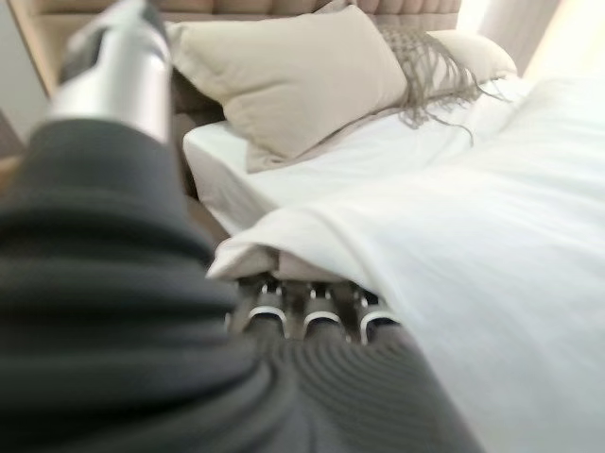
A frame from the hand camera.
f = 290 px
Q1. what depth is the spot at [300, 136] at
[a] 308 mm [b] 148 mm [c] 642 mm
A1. [c] 642 mm

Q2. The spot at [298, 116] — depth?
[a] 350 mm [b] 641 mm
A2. [b] 641 mm

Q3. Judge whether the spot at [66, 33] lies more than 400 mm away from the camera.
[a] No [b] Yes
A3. [b] Yes

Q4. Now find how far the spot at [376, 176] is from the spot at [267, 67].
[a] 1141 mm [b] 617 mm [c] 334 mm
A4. [c] 334 mm

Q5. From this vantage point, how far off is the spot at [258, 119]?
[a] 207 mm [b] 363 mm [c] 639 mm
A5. [c] 639 mm

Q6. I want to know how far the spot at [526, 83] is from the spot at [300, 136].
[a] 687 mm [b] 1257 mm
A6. [b] 1257 mm

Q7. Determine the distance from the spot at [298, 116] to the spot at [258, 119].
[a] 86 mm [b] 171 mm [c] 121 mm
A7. [a] 86 mm

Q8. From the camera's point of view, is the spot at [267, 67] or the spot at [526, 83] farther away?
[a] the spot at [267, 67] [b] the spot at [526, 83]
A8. [b] the spot at [526, 83]

